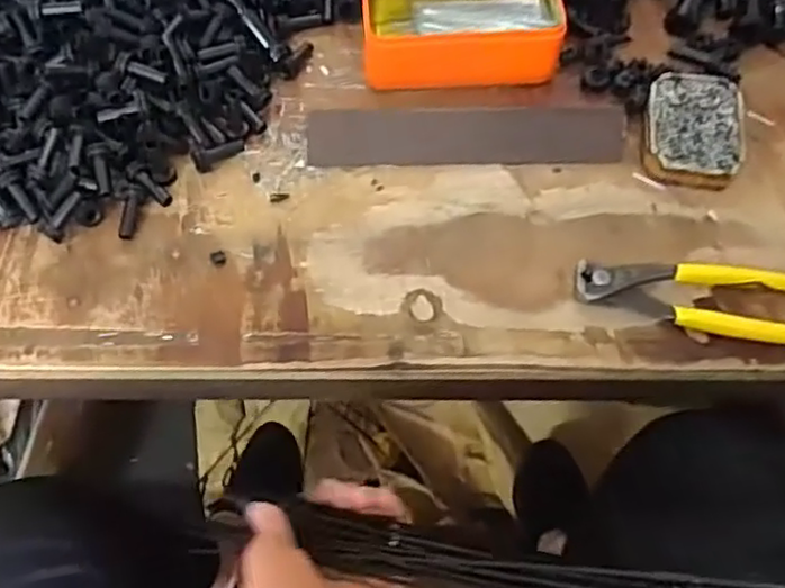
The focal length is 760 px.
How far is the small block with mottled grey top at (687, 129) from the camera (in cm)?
52.8
